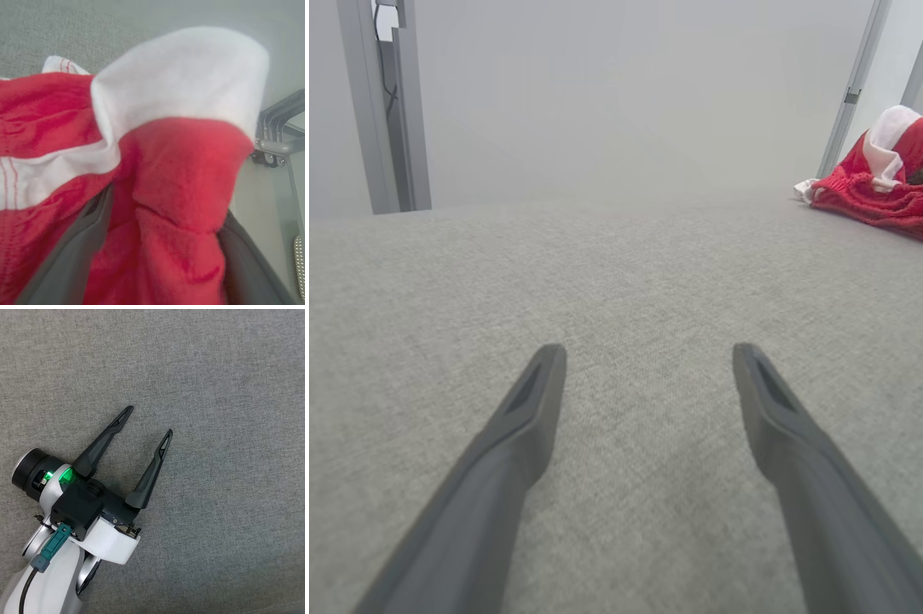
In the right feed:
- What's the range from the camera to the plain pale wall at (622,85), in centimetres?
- About 62.1 cm.
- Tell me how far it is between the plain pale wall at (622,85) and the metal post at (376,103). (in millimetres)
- About 321 mm.
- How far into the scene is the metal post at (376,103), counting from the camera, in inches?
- About 18.9 in.
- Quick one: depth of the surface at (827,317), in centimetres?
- About 18.2 cm.
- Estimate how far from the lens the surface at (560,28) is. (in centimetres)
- About 54.1 cm.
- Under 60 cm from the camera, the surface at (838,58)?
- No.
